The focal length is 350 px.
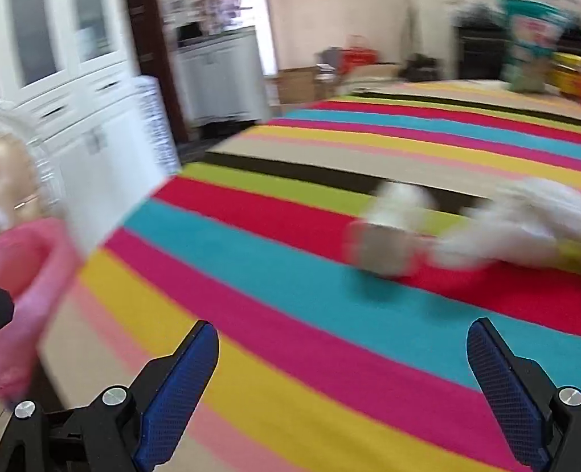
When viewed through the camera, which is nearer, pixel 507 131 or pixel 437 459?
pixel 437 459

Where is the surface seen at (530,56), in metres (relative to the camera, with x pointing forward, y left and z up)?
(0.578, -0.524, 0.413)

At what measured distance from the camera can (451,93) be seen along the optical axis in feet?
2.213

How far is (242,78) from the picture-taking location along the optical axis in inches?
119.34

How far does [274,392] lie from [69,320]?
0.741 ft

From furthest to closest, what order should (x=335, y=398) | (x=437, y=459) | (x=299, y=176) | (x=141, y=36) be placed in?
(x=141, y=36), (x=299, y=176), (x=335, y=398), (x=437, y=459)

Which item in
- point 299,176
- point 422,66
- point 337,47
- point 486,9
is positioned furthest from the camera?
point 337,47

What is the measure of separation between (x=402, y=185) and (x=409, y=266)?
77mm

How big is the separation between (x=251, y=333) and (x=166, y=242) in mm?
180

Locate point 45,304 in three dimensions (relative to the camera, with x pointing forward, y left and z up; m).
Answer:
(0.306, 0.268, -0.072)

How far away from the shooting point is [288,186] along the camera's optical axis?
16.59 inches

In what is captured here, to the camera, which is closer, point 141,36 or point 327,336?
point 327,336

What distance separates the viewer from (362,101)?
2.321 ft

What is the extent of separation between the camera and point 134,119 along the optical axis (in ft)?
6.021

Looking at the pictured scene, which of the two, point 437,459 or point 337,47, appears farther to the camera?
point 337,47

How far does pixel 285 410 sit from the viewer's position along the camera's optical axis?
186mm

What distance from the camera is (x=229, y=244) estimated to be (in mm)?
340

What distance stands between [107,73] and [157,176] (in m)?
0.737

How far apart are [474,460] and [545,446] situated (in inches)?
4.38

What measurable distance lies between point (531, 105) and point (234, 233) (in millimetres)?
638

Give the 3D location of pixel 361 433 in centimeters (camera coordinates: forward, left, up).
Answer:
(16.4, -3.4, -10.6)

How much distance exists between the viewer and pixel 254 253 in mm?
320

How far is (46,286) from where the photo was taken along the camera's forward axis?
311mm
